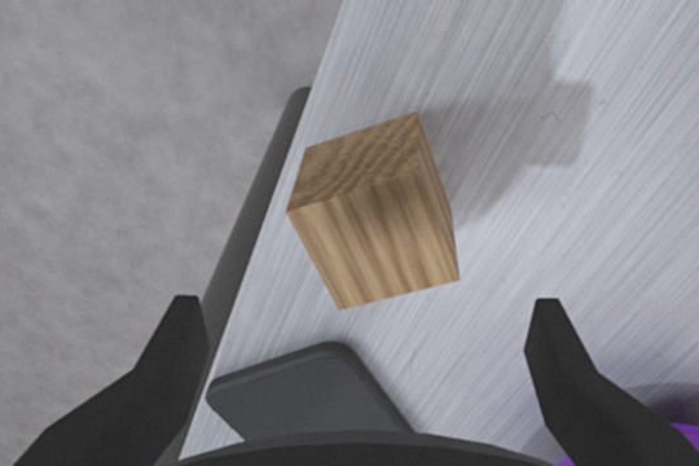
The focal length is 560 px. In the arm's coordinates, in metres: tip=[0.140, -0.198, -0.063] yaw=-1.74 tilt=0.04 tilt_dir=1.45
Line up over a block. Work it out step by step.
Block: at (374, 214)
Going straight down, the gripper lands at: (374, 234)
Gap right in the image ≈ 0.000 m
Gap up in the image ≈ 0.006 m
Image right, in the arm's axes = (cos(yaw), sin(yaw)) = (cos(-1.74), sin(-1.74)) = (-0.168, -0.986)
Image up, in the arm's axes = (-sin(yaw), cos(yaw)) = (0.986, -0.168)
Move = gap right · image right + gap up · image up = 0.000 · (-0.168, -0.986) + 0.006 · (0.986, -0.168) = (0.006, -0.001) m
Goal = tip + move = (0.140, -0.198) + (0.006, -0.001) = (0.146, -0.199) m
Length of the move = √(0.006² + (-0.001)²) = 0.006 m
Lined up before the move (within 0.02 m)? 0.006 < 0.02, so yes
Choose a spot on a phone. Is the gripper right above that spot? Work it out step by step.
Phone: at (304, 395)
Going straight down, the gripper lands at: (374, 234)
Gap right in the image ≈ -0.028 m
Gap up in the image ≈ -0.102 m
Image right, in the arm's axes = (cos(yaw), sin(yaw)) = (cos(-1.74), sin(-1.74)) = (-0.168, -0.986)
Image up, in the arm's axes = (-sin(yaw), cos(yaw)) = (0.986, -0.168)
Move = gap right · image right + gap up · image up = -0.028 · (-0.168, -0.986) + (-0.102) · (0.986, -0.168) = (-0.096, 0.045) m
Goal = tip + move = (0.140, -0.198) + (-0.096, 0.045) = (0.044, -0.153) m
Length of the move = √((-0.096)² + 0.045²) = 0.106 m
Lined up (within 0.02 m)? 0.106 ≥ 0.02, so no
